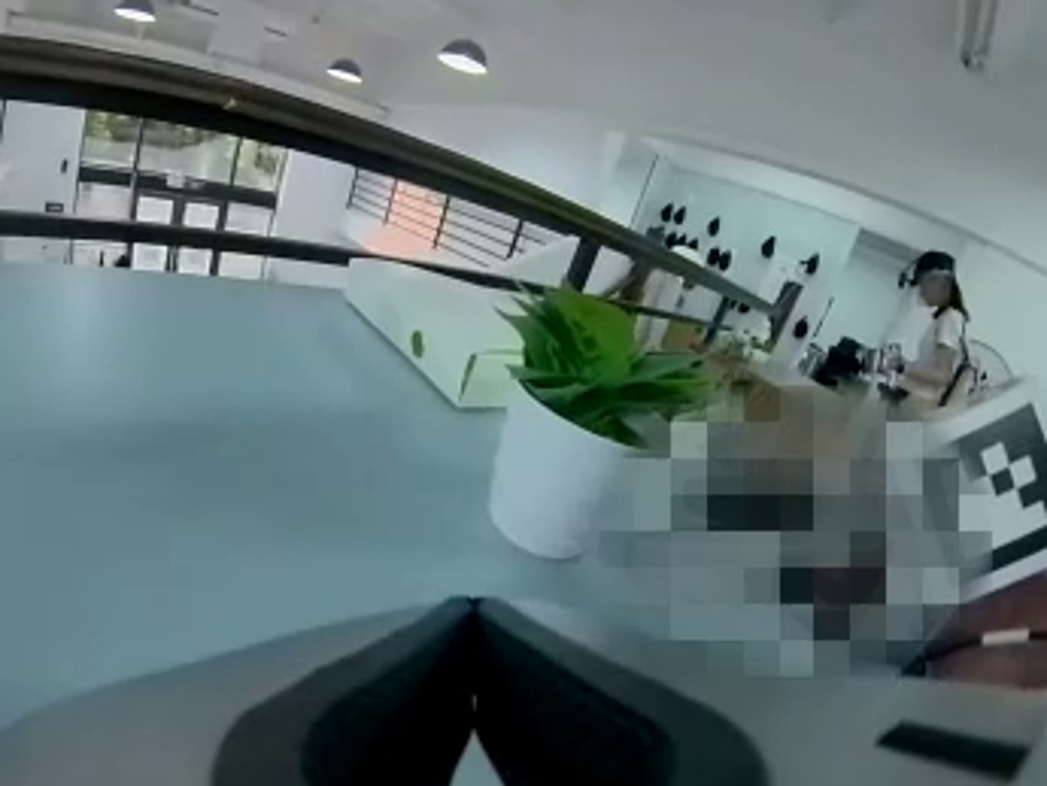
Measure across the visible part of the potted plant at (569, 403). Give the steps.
Physical size ~ 13.6 cm
Edges: (489, 499), (630, 331)
Apparent size = sqrt((630 - 489)**2 + (499 - 331)**2) = 219 px
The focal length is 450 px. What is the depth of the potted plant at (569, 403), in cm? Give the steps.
Distance = focal length * physical size / apparent size = 450 * 13.6 / 219 = 27.9 cm
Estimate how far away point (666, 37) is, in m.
3.534
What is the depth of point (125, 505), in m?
0.203
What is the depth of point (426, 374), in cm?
46.6
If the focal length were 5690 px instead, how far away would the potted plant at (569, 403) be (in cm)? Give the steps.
Distance = focal length * physical size / apparent size = 5690 * 13.6 / 219 = 353.4 cm
